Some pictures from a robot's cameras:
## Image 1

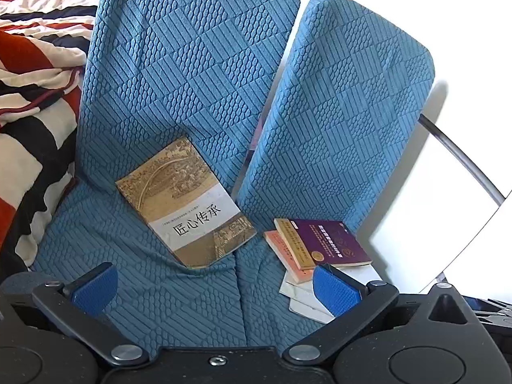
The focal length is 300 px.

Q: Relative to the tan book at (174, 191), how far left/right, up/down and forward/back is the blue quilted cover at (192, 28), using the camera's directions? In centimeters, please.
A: 4.6 centimetres to the right, 30.7 centimetres up, 14.1 centimetres back
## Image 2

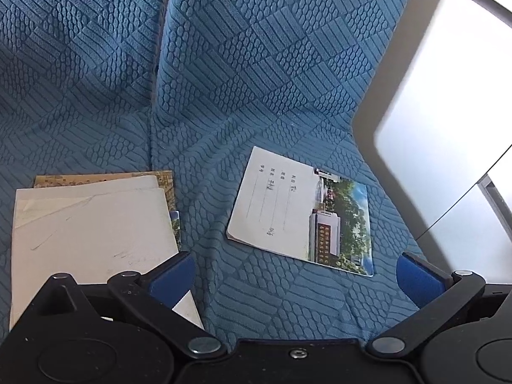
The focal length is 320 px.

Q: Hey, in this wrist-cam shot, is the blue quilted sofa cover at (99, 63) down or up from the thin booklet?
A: Up
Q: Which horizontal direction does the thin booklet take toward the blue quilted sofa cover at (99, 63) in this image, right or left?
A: Left
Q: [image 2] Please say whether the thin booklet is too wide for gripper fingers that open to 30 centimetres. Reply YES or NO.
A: NO
